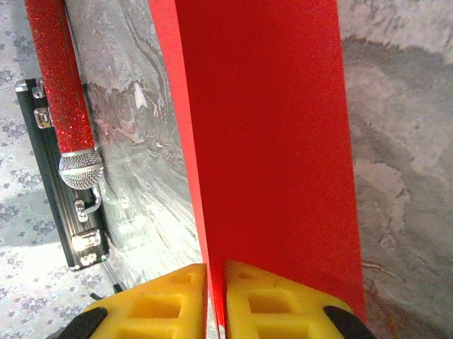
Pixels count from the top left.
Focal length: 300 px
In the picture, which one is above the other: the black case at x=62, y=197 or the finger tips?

The black case at x=62, y=197 appears above the finger tips in the picture.

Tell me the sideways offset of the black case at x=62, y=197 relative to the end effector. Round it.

Looks like 22 cm left.

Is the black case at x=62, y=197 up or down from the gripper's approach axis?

Go down.

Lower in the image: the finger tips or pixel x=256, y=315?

In the image, pixel x=256, y=315 appears lower than the finger tips.

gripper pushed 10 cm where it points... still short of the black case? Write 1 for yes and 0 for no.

1

